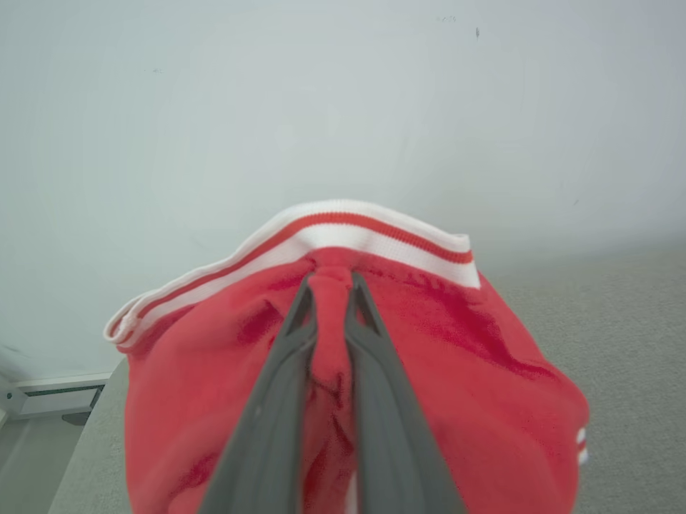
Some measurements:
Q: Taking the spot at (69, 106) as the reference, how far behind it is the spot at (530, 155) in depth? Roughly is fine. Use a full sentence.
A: The additional distance from the camera to the spot at (530, 155), beyond the spot at (69, 106), is 3 inches.
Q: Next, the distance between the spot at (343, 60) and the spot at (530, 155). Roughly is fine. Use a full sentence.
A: The estimated distance from the spot at (530, 155) to the spot at (343, 60) is 11 inches.
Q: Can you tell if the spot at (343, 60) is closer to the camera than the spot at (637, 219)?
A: yes
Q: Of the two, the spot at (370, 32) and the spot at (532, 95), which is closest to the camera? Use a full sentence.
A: Checking the spot at (370, 32) against the spot at (532, 95), the one with less depth is the spot at (370, 32).
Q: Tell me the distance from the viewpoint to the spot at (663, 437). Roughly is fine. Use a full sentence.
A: From the viewpoint of this photo, the spot at (663, 437) is 10 inches away.
